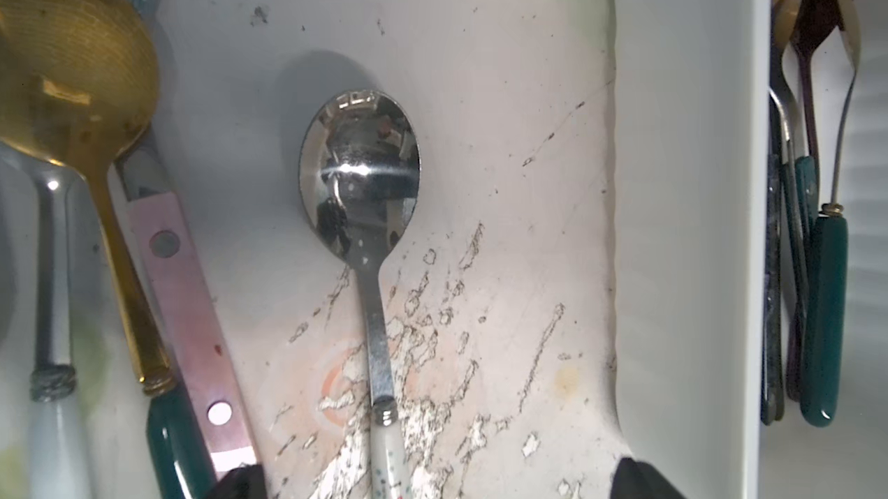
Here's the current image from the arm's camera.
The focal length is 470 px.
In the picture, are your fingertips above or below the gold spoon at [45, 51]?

below

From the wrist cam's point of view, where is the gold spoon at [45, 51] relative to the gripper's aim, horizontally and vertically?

left: 8.7cm / up: 6.8cm

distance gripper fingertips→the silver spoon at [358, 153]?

about 7.2cm

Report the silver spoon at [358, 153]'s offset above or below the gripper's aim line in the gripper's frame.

up: 4.0cm

